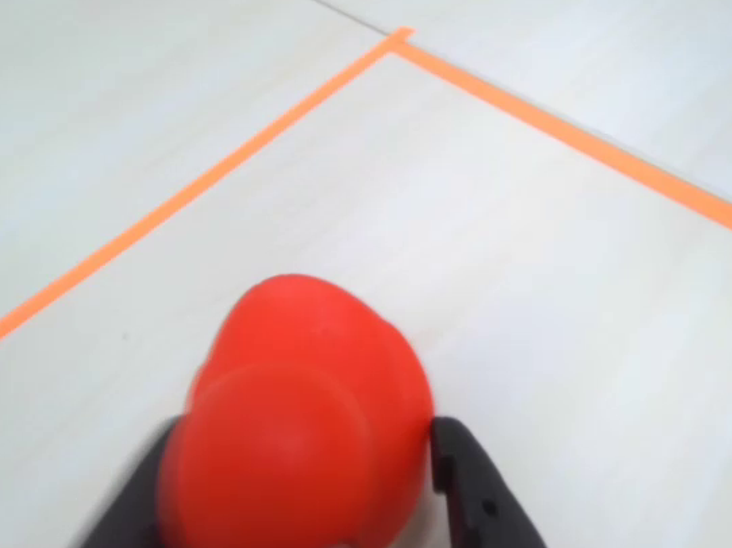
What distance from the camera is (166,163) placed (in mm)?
221

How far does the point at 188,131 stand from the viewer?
0.232 meters

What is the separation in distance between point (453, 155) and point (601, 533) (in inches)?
6.16

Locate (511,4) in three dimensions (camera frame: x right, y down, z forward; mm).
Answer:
(82, -153, 279)

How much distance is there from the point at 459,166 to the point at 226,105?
0.403 feet

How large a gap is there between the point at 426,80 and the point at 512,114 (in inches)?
1.92

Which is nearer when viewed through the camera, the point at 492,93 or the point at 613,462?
the point at 613,462

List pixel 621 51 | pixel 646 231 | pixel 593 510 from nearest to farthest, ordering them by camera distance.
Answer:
pixel 593 510 → pixel 646 231 → pixel 621 51

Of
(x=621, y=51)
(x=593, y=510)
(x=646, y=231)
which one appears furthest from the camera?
(x=621, y=51)

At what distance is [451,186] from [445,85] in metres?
0.070

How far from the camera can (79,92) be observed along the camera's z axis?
251 millimetres

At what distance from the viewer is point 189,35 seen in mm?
273

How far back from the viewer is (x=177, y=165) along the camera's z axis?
221 millimetres

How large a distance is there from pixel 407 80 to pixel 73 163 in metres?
0.171

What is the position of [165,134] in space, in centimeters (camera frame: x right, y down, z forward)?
(-10.0, -6.9, 23.2)

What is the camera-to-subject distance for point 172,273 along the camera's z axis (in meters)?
0.188

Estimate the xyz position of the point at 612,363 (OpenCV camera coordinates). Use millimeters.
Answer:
(77, 28, 149)

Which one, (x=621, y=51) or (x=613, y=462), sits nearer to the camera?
(x=613, y=462)

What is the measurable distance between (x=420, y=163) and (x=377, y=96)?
0.171 ft

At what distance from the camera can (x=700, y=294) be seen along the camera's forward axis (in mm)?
162

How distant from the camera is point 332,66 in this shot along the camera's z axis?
25.6cm

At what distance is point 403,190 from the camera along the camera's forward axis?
0.209 metres

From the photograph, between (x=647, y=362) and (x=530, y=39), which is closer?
(x=647, y=362)
